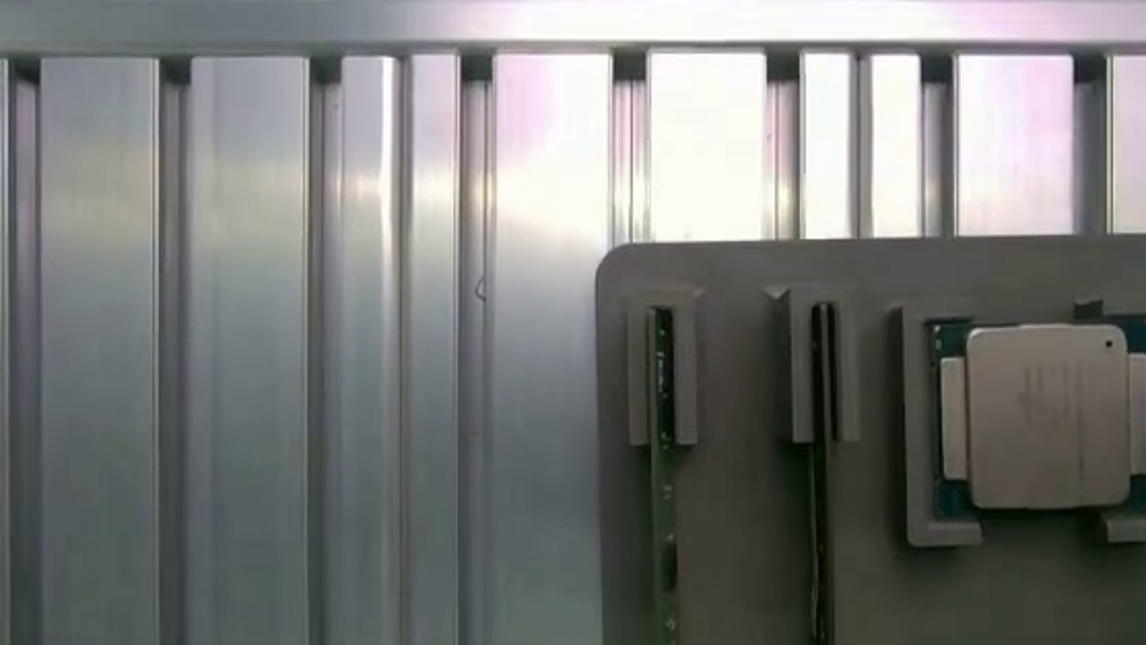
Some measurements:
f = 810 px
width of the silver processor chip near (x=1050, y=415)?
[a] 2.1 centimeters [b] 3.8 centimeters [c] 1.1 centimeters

b

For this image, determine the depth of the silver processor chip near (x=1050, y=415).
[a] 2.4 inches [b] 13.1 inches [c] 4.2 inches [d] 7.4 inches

d

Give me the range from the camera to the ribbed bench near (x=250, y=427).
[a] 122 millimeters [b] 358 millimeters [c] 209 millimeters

c

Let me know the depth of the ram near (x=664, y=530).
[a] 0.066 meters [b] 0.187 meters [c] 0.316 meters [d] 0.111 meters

b

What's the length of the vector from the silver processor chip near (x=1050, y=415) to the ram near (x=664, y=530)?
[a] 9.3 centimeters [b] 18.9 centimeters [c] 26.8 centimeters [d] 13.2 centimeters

a

